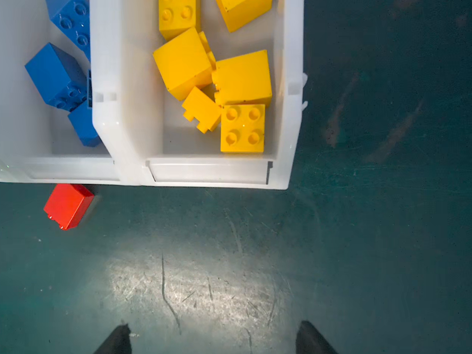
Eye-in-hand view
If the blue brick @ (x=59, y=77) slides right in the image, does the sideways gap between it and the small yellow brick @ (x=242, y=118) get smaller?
yes
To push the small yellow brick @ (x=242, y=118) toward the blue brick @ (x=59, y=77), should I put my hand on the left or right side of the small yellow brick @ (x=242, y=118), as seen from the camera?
right
